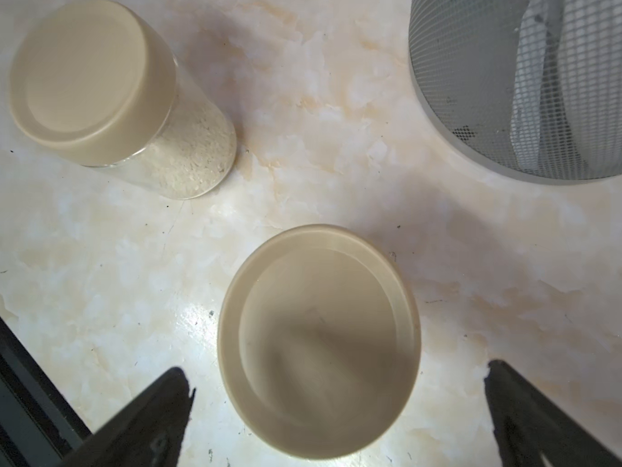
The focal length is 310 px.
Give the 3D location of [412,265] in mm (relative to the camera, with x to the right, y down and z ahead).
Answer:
(77, 22, 227)

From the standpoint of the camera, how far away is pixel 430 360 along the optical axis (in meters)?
0.216

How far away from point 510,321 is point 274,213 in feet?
0.626

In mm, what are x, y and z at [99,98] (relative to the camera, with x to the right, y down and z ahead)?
(-106, -64, 160)

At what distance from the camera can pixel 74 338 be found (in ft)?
0.897

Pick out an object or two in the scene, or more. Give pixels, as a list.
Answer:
- bin (596, 63)

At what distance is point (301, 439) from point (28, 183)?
336 mm

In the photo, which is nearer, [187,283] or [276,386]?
[276,386]

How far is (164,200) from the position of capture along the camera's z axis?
0.902 feet

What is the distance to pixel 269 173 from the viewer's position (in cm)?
25.9

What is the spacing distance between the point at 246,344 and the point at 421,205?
0.534 feet

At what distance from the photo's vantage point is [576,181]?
204 mm

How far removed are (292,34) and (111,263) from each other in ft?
0.804

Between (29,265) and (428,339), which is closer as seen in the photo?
(428,339)

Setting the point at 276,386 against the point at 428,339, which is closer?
the point at 276,386

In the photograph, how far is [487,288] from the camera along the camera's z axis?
8.44 inches

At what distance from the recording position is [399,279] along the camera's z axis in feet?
0.391

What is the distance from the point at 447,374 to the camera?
0.213 meters
